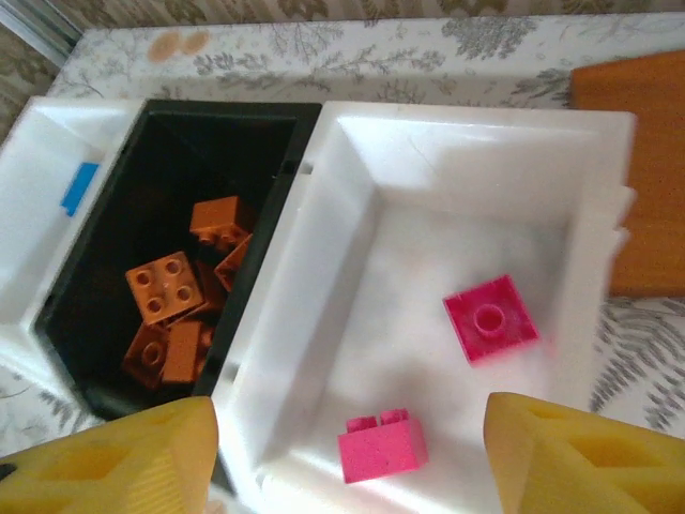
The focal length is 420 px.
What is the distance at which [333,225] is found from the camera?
0.198 m

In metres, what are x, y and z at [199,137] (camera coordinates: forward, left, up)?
(0.245, 0.086, 0.070)

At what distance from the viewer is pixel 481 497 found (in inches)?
7.11

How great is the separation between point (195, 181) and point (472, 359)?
0.660ft

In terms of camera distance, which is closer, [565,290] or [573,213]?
[565,290]

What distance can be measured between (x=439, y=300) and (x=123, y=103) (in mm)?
219

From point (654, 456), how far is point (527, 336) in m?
0.116

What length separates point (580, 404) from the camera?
0.378 ft

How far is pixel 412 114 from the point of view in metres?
0.170

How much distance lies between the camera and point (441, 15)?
300mm

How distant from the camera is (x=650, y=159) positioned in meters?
0.189

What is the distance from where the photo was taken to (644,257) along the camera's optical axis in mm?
176

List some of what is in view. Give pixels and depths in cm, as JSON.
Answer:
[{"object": "white bin", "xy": [599, 214], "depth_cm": 13.2}]

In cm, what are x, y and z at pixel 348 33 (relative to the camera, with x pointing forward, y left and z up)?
(31.5, -0.2, 16.9)

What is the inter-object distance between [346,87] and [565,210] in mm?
178

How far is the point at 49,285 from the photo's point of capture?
21.5cm

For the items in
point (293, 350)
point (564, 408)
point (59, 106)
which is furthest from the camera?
point (59, 106)

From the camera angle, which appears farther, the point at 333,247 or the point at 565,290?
the point at 333,247
